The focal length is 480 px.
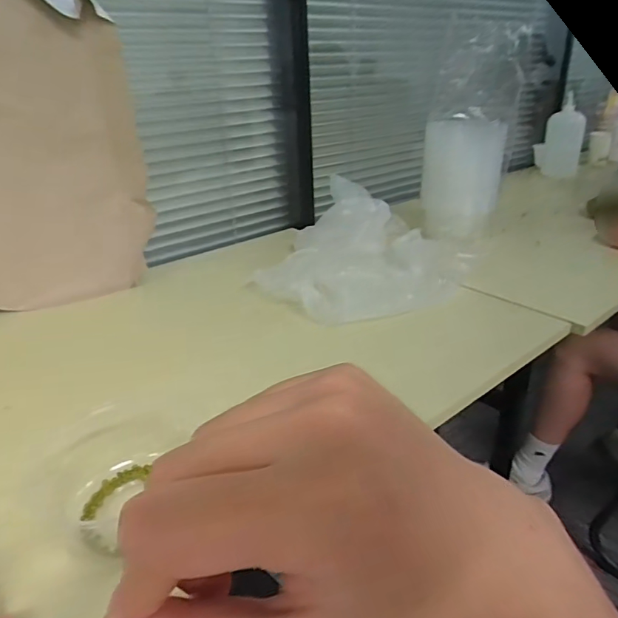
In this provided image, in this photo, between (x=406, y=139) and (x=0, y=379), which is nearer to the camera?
(x=0, y=379)

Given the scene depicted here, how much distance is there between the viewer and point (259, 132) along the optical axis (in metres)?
1.000

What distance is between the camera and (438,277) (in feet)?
2.315

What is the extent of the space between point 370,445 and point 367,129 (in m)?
1.043

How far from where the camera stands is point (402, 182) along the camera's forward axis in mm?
1035

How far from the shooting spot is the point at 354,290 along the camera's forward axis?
67.7 cm

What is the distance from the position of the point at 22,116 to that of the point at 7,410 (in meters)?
0.466

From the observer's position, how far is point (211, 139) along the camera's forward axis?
37.95 inches

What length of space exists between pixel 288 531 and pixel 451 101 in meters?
0.896

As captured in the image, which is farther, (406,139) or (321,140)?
(321,140)

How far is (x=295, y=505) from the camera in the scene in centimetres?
10.8

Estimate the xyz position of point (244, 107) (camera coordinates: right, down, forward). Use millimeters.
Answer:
(-129, -402, 962)

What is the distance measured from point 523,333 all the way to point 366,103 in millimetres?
665

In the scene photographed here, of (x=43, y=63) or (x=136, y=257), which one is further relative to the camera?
(x=136, y=257)

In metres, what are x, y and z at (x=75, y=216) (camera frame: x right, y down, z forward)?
(-0.348, -0.137, 0.721)

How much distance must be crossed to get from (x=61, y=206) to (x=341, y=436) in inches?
28.28

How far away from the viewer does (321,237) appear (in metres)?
0.777

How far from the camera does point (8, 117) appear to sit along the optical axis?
649 mm

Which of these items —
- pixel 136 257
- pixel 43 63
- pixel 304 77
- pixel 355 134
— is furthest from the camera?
pixel 355 134

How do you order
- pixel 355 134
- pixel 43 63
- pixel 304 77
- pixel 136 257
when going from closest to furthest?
pixel 43 63 → pixel 136 257 → pixel 304 77 → pixel 355 134

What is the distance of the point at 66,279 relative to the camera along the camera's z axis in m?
0.742

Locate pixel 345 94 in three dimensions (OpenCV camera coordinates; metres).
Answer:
(0.082, -0.478, 1.079)

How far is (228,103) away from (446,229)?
1.590ft
